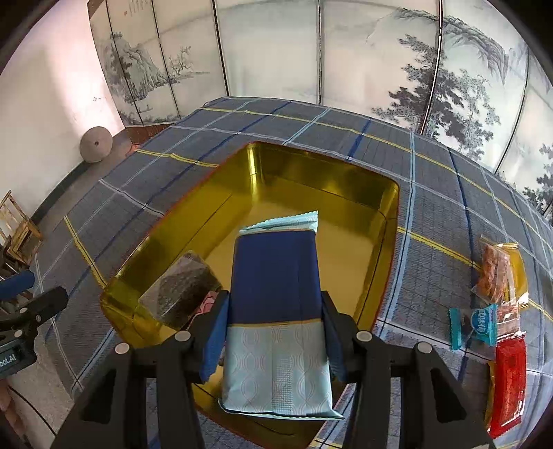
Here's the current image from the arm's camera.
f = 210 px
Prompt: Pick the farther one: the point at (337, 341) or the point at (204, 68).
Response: The point at (204, 68).

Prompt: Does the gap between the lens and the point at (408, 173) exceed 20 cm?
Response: Yep.

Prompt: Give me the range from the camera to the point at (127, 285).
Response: Approx. 14.3 cm.

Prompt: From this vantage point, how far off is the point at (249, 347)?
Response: Approx. 8.9 cm.

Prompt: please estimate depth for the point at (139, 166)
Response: Approx. 32.3 cm.

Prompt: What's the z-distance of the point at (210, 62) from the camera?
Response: Approx. 80.0 cm.

